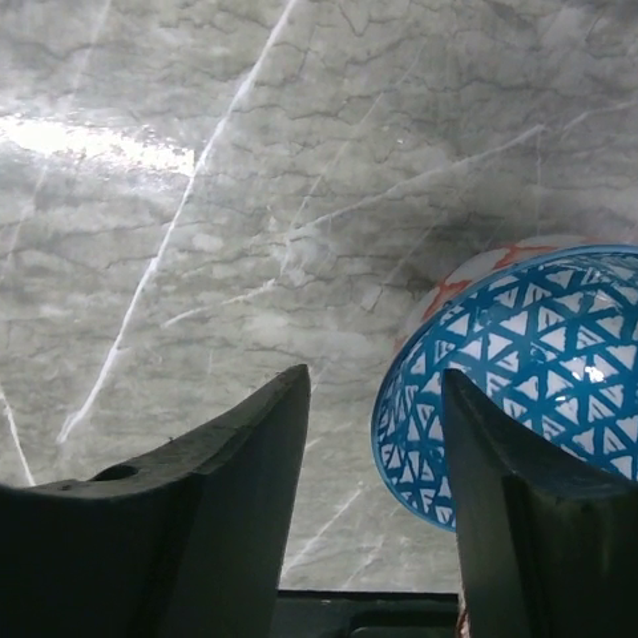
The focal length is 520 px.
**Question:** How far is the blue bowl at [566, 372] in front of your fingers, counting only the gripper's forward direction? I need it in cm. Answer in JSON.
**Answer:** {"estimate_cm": 3.6}

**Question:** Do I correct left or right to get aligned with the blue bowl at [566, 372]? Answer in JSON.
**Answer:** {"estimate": "right"}

